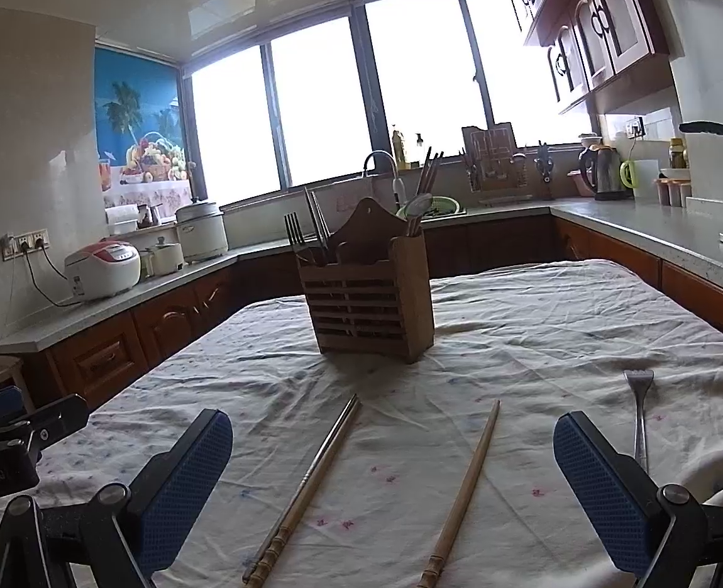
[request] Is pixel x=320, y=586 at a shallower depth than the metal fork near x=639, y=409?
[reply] Yes.
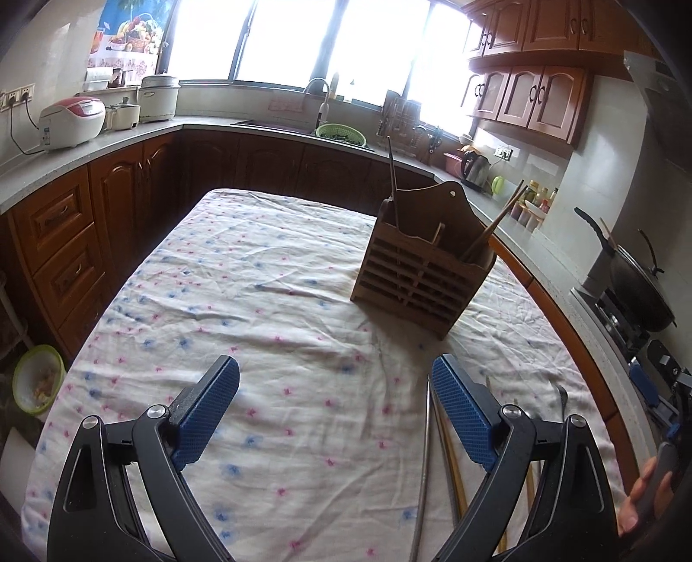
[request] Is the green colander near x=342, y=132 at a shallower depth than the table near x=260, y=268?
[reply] No.
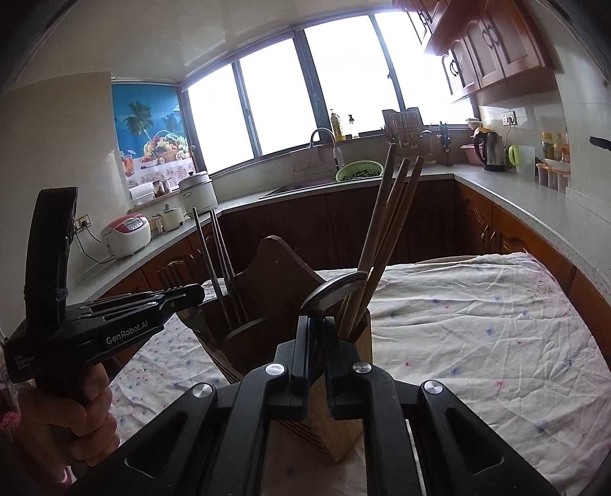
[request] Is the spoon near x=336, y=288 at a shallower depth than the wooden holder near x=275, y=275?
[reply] Yes.
